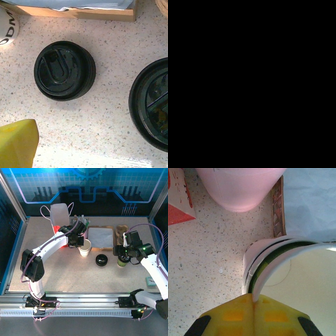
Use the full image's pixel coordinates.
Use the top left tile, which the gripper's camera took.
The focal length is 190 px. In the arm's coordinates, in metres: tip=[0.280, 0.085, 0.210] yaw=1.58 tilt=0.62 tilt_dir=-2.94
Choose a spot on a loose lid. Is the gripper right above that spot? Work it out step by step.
Loose lid: at (65, 70)
Spot straight below the gripper: (130, 99)
Error right in the picture ~ -0.089 m
Error up in the picture ~ 0.044 m
Picture right, in the arm's axes = (cos(yaw), sin(yaw)) = (cos(1.58), sin(1.58)) = (-0.009, 1.000)
Picture up, in the arm's axes = (-sin(yaw), cos(yaw)) = (-1.000, -0.009)
Move = error right * picture right + error up * picture up = -0.089 * (-0.009, 1.000) + 0.044 * (-1.000, -0.009) = (-0.043, -0.089) m
New position = tip + move = (0.280, 0.085) + (-0.043, -0.089) = (0.237, -0.004) m
Distance to move = sqrt((-0.043)**2 + (-0.089)**2) = 0.099 m
Lined up (within 0.02 m)? 0.099 >= 0.02, so no
